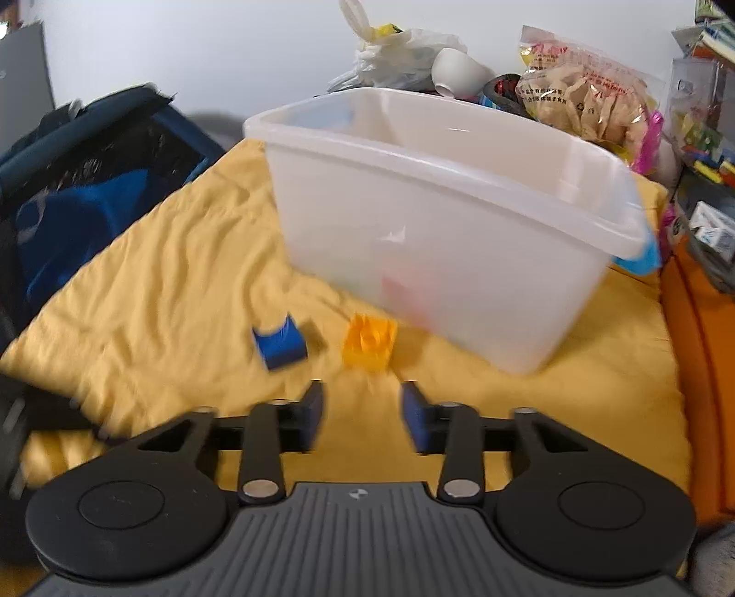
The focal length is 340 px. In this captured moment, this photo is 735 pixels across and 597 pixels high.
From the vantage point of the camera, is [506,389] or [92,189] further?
[92,189]

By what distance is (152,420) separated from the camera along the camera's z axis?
201mm

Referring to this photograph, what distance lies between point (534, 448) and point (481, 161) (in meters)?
0.298

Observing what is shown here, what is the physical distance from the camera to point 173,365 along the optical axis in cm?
23.4

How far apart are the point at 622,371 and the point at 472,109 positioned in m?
0.274

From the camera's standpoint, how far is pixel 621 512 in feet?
0.139

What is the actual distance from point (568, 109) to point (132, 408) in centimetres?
58.8

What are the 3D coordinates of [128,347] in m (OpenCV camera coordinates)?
(-0.203, 0.029, 0.239)

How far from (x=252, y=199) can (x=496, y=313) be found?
30.9cm

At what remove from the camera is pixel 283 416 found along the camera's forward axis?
0.299 feet

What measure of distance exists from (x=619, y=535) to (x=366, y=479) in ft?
0.553

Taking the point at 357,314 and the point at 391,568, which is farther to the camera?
the point at 357,314

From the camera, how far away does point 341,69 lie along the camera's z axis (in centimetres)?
65.8

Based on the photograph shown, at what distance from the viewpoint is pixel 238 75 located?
749 millimetres

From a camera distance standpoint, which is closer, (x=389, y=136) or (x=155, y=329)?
(x=155, y=329)

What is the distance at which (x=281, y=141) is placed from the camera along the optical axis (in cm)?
20.2

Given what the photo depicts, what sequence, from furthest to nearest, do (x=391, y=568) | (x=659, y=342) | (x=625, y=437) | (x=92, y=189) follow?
(x=92, y=189) → (x=659, y=342) → (x=625, y=437) → (x=391, y=568)

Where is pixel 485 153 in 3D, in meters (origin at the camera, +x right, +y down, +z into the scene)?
(0.113, -0.152, 0.289)

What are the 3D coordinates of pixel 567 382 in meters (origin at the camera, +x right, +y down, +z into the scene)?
(0.155, 0.054, 0.229)

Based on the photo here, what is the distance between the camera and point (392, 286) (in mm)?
249

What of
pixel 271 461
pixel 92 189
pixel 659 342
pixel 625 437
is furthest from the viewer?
pixel 92 189

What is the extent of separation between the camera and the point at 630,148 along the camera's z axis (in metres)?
0.332

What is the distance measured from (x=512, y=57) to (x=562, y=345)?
578mm
